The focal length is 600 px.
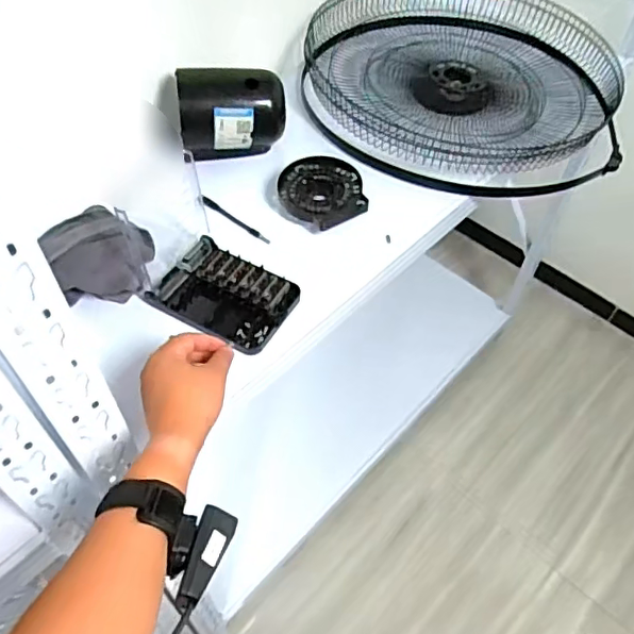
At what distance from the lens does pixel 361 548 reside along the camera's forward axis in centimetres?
144.3

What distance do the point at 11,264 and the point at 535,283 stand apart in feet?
5.89

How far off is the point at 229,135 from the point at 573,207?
138.8cm

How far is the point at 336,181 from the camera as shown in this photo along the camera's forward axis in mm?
824

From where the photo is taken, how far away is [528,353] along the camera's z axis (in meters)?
1.79

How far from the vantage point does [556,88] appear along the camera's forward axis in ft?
3.26

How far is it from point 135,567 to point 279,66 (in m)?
0.85

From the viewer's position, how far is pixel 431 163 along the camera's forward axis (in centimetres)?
105.1

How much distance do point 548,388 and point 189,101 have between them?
1339mm

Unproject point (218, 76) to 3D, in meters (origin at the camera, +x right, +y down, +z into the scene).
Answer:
(-0.134, -0.328, 0.813)

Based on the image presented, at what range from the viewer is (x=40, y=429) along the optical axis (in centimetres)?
46.7

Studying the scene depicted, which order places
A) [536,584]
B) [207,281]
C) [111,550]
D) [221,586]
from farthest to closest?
[536,584] > [221,586] > [207,281] > [111,550]

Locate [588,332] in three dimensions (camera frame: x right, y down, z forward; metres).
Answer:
(0.836, 0.047, 1.838)

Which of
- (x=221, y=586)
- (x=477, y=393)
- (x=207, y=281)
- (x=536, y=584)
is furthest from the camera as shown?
(x=477, y=393)

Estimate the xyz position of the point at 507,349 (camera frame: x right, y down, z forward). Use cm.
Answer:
(57.2, 9.7, 179.2)

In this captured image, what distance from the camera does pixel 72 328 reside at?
714 mm

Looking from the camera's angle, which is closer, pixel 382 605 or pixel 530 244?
pixel 382 605

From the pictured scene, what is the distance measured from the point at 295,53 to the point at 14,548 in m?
0.86

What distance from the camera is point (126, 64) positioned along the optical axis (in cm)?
83.7

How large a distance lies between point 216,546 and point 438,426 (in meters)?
1.25

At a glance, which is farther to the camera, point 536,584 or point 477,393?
point 477,393

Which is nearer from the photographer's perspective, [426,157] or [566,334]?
[426,157]

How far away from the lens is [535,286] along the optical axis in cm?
191.2
